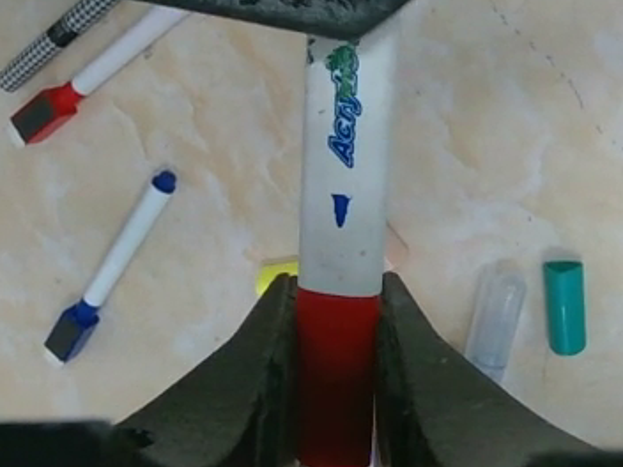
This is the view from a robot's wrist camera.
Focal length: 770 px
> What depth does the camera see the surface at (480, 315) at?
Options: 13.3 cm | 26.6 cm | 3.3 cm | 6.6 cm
26.6 cm
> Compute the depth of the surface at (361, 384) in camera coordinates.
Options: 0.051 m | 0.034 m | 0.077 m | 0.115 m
0.115 m
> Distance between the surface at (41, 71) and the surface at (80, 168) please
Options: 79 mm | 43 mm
43 mm
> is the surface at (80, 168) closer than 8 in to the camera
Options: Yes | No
No
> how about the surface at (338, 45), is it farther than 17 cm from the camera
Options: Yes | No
No
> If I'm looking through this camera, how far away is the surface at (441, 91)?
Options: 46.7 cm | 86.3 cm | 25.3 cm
25.3 cm
